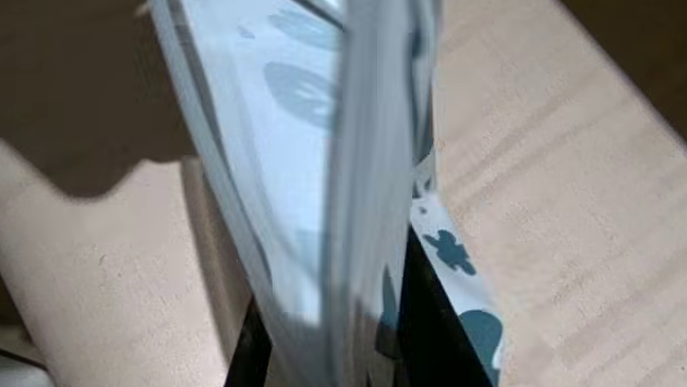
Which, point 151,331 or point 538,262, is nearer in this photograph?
point 151,331

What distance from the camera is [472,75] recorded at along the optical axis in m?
0.249

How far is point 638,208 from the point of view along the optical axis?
0.772ft

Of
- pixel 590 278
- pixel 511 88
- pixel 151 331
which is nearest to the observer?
pixel 151 331

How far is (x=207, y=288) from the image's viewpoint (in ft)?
0.685

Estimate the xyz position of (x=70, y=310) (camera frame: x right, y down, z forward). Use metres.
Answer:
(-0.083, 0.036, 0.206)

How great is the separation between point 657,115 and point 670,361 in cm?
8.5

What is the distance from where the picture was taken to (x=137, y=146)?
224mm

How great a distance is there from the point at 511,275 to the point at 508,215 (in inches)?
0.78

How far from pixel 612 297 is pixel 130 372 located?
0.147 meters

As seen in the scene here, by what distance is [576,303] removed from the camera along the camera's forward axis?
0.721 ft

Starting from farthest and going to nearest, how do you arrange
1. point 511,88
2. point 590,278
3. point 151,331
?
point 511,88 → point 590,278 → point 151,331

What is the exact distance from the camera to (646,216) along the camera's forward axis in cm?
23.5

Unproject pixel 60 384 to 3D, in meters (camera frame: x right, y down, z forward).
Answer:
(-0.087, 0.059, 0.208)

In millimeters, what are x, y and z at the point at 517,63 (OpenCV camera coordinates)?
(60, -45, 253)

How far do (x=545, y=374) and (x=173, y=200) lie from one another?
0.124m

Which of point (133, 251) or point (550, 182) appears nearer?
point (133, 251)

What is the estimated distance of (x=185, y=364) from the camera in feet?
0.654

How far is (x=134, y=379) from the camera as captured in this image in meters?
0.198

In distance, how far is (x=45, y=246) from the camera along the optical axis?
0.695 ft

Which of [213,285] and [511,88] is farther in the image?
[511,88]

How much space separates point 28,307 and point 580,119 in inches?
7.58
